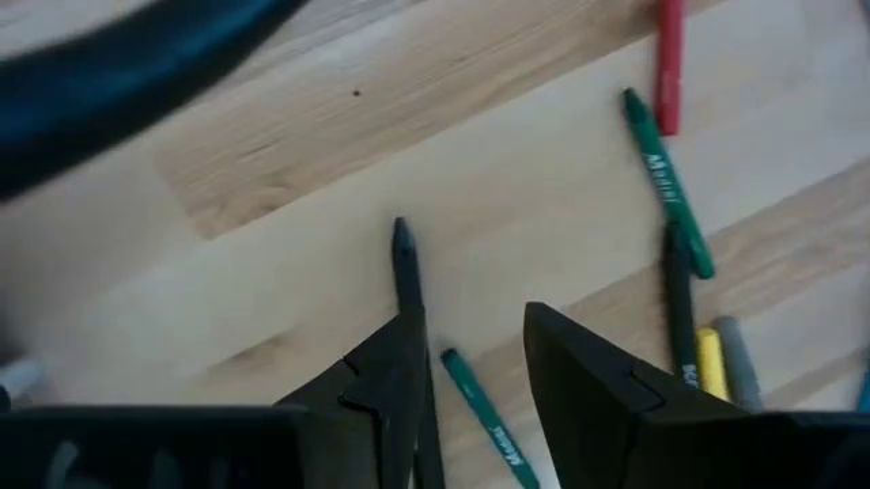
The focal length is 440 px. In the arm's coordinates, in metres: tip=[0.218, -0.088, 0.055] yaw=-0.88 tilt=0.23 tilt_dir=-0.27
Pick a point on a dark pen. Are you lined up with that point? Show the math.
Dark pen: at (404, 260)
Going straight down, the gripper lands at: (432, 260)
Error right in the image ≈ -0.012 m
Error up in the image ≈ 0.002 m
Image right, in the arm's axes = (cos(yaw), sin(yaw)) = (cos(-0.88), sin(-0.88)) = (0.637, -0.771)
Image up, in the arm's axes = (-sin(yaw), cos(yaw)) = (0.771, 0.637)
Move = error right × image right + error up × image up = -0.012 × (0.637, -0.771) + 0.002 × (0.771, 0.637) = (-0.006, 0.011) m
Target = tip + move = (0.218, -0.088) + (-0.006, 0.011) = (0.212, -0.077) m
Distance to move = √((-0.006)² + 0.011²) = 0.013 m
Lined up (within 0.02 m)? 0.013 < 0.02, so yes
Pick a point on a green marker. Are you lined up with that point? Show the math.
Green marker: at (477, 405)
Going straight down, the gripper lands at: (432, 260)
Error right in the image ≈ 0.018 m
Error up in the image ≈ -0.063 m
Image right, in the arm's axes = (cos(yaw), sin(yaw)) = (cos(-0.88), sin(-0.88)) = (0.637, -0.771)
Image up, in the arm's axes = (-sin(yaw), cos(yaw)) = (0.771, 0.637)
Move = error right × image right + error up × image up = 0.018 × (0.637, -0.771) + (-0.063) × (0.771, 0.637) = (-0.037, -0.054) m
Target = tip + move = (0.218, -0.088) + (-0.037, -0.054) = (0.181, -0.142) m
Distance to move = √((-0.037)² + (-0.054)²) = 0.065 m
Lined up (within 0.02 m)? 0.065 ≥ 0.02, so no
